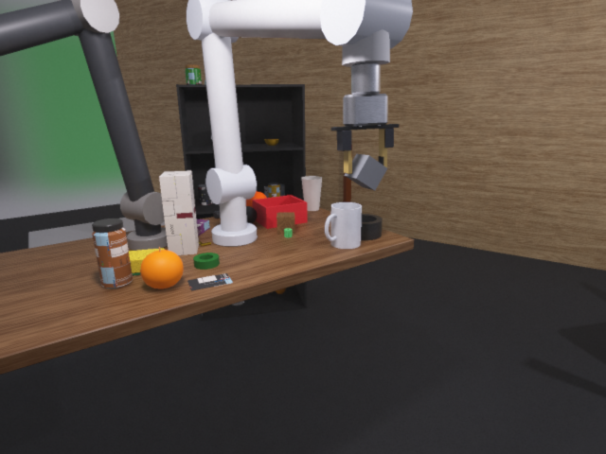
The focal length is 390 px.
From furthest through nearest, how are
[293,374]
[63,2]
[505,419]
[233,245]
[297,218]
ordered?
[293,374]
[505,419]
[297,218]
[233,245]
[63,2]

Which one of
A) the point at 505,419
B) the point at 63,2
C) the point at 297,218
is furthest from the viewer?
the point at 505,419

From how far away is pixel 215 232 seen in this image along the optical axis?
1043 millimetres

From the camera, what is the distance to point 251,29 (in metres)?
0.783

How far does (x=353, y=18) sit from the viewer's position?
1.770ft

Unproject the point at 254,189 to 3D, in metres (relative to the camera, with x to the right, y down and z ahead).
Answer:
(-0.130, -0.100, 1.038)

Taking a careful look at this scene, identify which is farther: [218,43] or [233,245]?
[233,245]

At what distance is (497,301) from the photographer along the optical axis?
2422 mm

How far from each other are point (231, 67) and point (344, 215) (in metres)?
0.460

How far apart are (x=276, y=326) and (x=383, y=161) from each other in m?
1.690

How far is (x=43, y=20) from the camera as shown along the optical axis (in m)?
0.752

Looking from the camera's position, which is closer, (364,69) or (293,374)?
(364,69)

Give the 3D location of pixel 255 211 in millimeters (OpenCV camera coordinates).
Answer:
(-150, -49, 1216)

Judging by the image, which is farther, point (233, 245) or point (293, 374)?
point (293, 374)

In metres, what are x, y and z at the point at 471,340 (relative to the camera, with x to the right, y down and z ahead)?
(0.876, 0.590, 2.027)

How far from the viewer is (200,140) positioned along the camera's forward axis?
2246 mm

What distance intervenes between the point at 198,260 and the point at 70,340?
313mm

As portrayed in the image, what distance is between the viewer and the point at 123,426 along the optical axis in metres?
1.507

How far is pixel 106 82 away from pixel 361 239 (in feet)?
2.376

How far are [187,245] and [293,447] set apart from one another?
0.900 m

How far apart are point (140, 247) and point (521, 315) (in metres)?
2.151

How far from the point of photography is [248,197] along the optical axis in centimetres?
104.8

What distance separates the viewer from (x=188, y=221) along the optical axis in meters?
0.957
